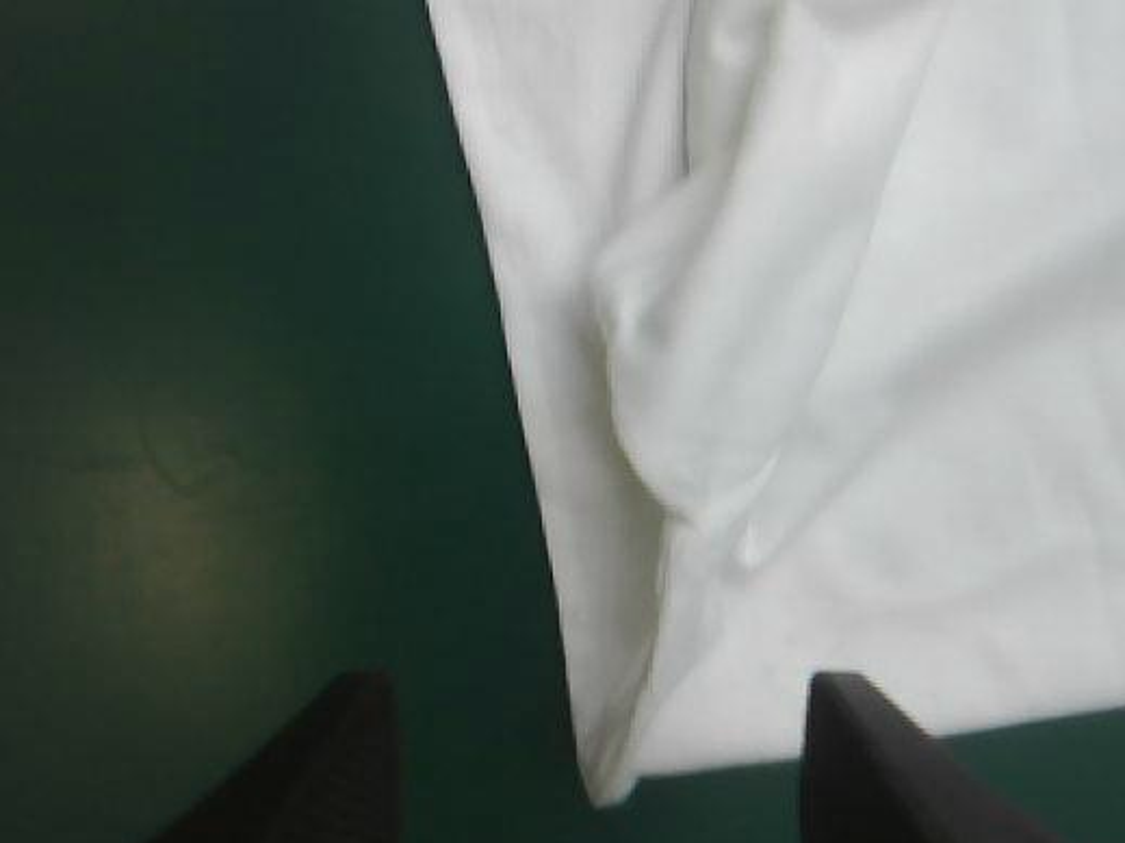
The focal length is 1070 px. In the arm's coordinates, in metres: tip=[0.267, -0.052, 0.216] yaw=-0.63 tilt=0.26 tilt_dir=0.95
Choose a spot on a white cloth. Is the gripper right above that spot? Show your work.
White cloth: at (902, 297)
Going straight down, the gripper lands at: (605, 547)
Error right in the image ~ 0.069 m
Error up in the image ~ 0.055 m
Image right, in the arm's axes = (cos(yaw), sin(yaw)) = (cos(-0.63), sin(-0.63)) = (0.808, -0.589)
Image up, in the arm's axes = (-sin(yaw), cos(yaw)) = (0.589, 0.808)
Move = error right * image right + error up * image up = 0.069 * (0.808, -0.589) + 0.055 * (0.589, 0.808) = (0.088, 0.004) m
Target = tip + move = (0.267, -0.052) + (0.088, 0.004) = (0.355, -0.048) m
Length of the move = sqrt(0.088**2 + 0.004**2) = 0.088 m
Lined up (within 0.02 m)? 0.088 >= 0.02, so no
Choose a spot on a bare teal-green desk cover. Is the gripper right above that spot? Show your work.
Bare teal-green desk cover: at (220, 456)
Going straight down, the gripper lands at: (605, 547)
Error right in the image ~ -0.089 m
Error up in the image ~ 0.024 m
Image right, in the arm's axes = (cos(yaw), sin(yaw)) = (cos(-0.63), sin(-0.63)) = (0.808, -0.589)
Image up, in the arm's axes = (-sin(yaw), cos(yaw)) = (0.589, 0.808)
Move = error right * image right + error up * image up = -0.089 * (0.808, -0.589) + 0.024 * (0.589, 0.808) = (-0.058, 0.072) m
Target = tip + move = (0.267, -0.052) + (-0.058, 0.072) = (0.209, 0.020) m
Length of the move = sqrt((-0.058)**2 + 0.072**2) = 0.092 m
Lined up (within 0.02 m)? 0.092 >= 0.02, so no
